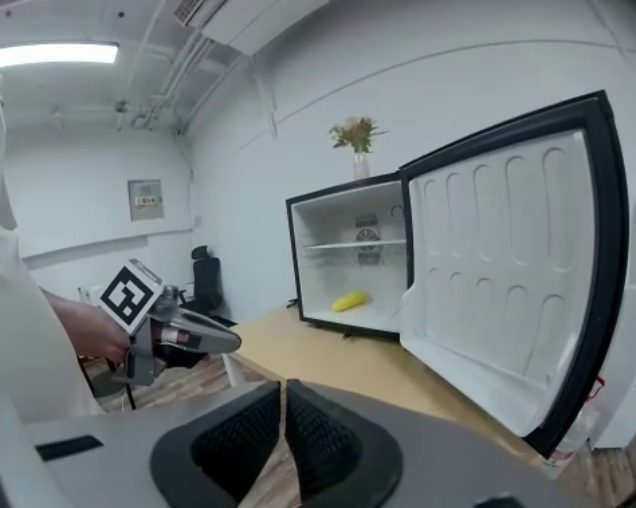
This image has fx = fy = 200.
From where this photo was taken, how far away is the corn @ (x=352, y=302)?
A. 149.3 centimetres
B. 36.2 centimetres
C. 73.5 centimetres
C
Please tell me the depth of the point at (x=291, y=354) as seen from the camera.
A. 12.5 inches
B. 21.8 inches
B
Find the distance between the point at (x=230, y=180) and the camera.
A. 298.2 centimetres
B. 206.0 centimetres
B
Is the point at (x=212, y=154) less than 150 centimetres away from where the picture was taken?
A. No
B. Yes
A
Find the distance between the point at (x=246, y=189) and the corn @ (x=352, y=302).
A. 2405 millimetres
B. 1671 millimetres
B
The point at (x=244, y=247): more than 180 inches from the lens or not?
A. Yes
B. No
B
